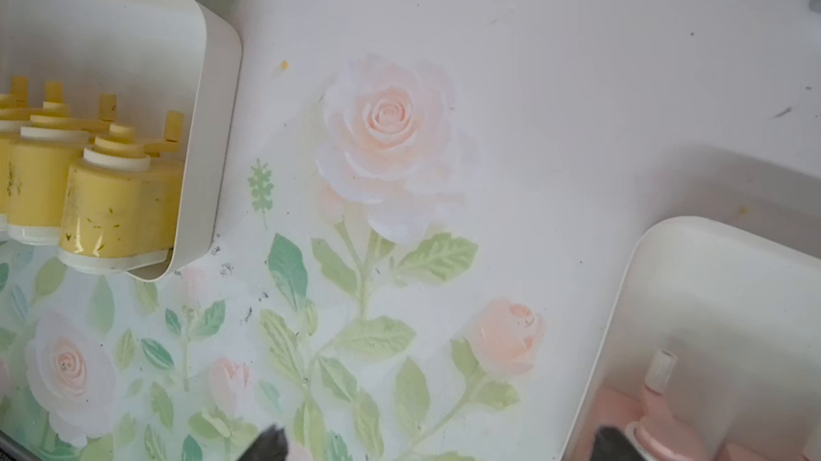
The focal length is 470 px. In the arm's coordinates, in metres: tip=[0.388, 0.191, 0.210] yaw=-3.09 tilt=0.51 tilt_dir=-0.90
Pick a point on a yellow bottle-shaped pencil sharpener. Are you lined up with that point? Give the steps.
Yellow bottle-shaped pencil sharpener: pixel (125, 185)
Where the gripper would land: (543, 254)
Offset right in the image ~ -0.242 m
Offset up in the image ~ 0.037 m
Image right, in the arm's axes = (cos(yaw), sin(yaw)) = (cos(-3.09), sin(-3.09)) = (-0.999, -0.052)
Image up, in the arm's axes = (-sin(yaw), cos(yaw)) = (0.052, -0.999)
Move = offset right * image right + offset up * image up = -0.242 * (-0.999, -0.052) + 0.037 * (0.052, -0.999) = (0.244, -0.024) m
Target = tip + move = (0.388, 0.191) + (0.244, -0.024) = (0.632, 0.167) m
Distance to move = sqrt(0.244**2 + (-0.024)**2) = 0.245 m
Lined up (within 0.02 m)? 0.245 >= 0.02, so no
